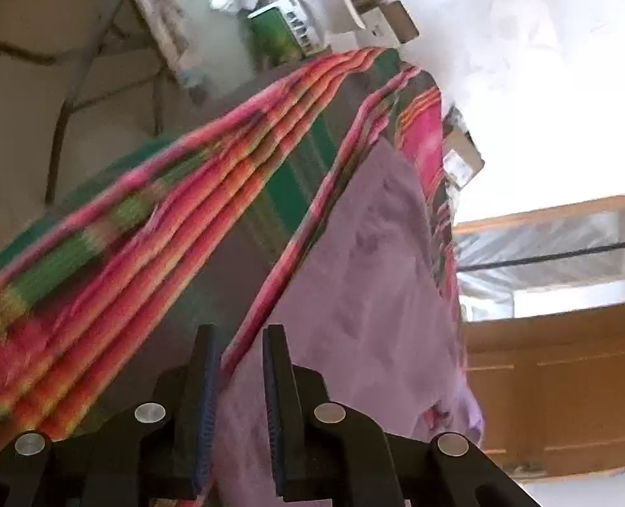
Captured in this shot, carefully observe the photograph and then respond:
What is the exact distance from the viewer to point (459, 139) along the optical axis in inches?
52.30

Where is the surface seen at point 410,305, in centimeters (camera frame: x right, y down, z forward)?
(9.6, 5.1, 37.3)

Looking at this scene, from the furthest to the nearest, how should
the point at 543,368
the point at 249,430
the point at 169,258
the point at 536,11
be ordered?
the point at 543,368, the point at 536,11, the point at 249,430, the point at 169,258

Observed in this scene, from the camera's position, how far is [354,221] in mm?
283

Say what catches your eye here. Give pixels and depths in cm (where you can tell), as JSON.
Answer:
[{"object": "plaid pink-and-green blanket", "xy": [122, 280], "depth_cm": 12.5}, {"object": "purple garment", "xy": [365, 280], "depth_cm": 28.6}, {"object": "wooden door", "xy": [589, 388]}]

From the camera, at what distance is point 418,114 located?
57.3 centimetres

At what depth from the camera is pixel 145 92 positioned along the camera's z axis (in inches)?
35.01

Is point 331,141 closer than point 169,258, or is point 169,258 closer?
point 169,258

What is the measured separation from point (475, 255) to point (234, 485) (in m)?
2.077

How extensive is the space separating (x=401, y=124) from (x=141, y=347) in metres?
0.496

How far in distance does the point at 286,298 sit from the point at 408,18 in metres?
1.358

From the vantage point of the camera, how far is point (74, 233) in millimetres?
115

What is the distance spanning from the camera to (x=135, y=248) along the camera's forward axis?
0.430ft

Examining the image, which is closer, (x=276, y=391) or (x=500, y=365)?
(x=276, y=391)

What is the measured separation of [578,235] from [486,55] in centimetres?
109.5

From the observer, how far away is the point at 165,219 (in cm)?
14.5

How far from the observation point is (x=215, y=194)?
173 mm

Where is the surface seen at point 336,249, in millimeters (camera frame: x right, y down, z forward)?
(16, -2, 257)
